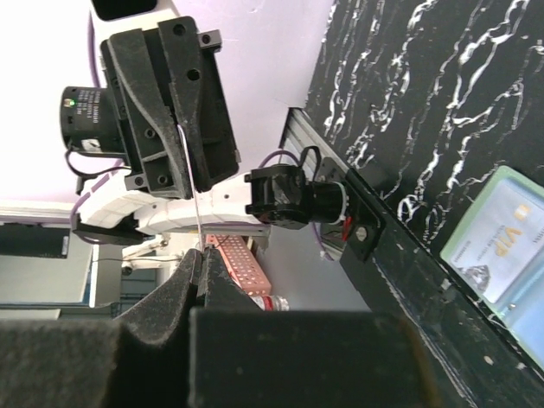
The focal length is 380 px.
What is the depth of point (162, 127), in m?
0.19
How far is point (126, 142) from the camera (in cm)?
25.1
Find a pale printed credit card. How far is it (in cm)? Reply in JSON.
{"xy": [513, 226], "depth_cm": 29.3}
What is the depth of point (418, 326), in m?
0.40
